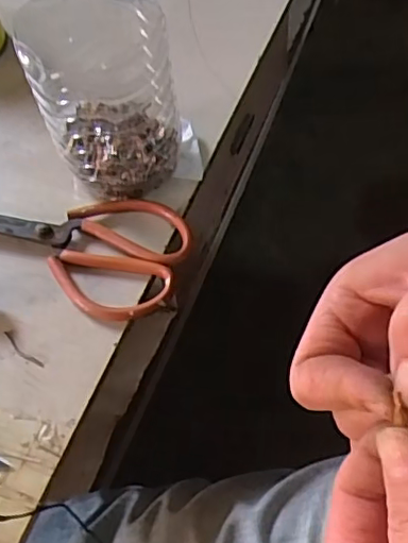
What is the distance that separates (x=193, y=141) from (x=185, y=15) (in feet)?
0.635

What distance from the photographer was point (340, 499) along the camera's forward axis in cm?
21.4

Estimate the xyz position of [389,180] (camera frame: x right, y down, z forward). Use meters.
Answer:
(0.324, -0.160, 1.072)

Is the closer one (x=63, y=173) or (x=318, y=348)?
(x=318, y=348)

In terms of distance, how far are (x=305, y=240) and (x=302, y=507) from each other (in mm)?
643

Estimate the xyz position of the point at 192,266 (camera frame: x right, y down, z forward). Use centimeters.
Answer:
(-1.5, -0.8, 86.5)

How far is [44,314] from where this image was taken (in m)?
0.454

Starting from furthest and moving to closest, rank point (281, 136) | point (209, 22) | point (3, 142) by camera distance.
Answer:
point (281, 136)
point (209, 22)
point (3, 142)

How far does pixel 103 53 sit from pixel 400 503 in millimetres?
391

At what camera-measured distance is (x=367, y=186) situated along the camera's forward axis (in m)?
1.071

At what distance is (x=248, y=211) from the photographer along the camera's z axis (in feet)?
3.388

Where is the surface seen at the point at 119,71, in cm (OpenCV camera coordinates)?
(-6.5, -15.5, 48.2)

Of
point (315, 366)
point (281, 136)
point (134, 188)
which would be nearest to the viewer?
point (315, 366)

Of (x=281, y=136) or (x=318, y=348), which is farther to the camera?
(x=281, y=136)

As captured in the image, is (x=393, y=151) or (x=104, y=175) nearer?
(x=104, y=175)

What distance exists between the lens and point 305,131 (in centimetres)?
112.0

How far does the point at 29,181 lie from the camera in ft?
1.730

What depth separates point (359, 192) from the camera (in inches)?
41.89

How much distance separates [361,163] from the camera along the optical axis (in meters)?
1.116

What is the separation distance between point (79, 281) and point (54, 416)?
103 mm

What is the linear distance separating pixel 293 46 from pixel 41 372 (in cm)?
91.8

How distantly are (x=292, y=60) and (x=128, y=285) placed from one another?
2.791 ft

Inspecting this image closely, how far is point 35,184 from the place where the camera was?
1.725ft
